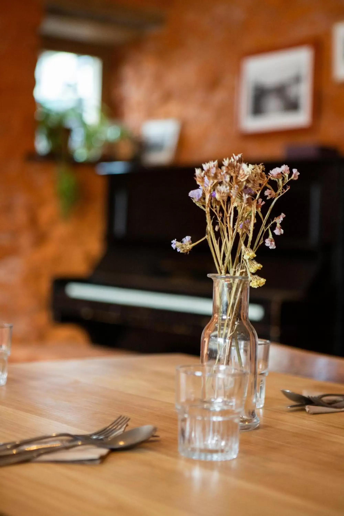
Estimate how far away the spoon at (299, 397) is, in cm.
157.9
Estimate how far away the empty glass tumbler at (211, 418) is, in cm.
130.8
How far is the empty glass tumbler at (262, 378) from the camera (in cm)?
155.5
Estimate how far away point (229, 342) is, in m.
1.433
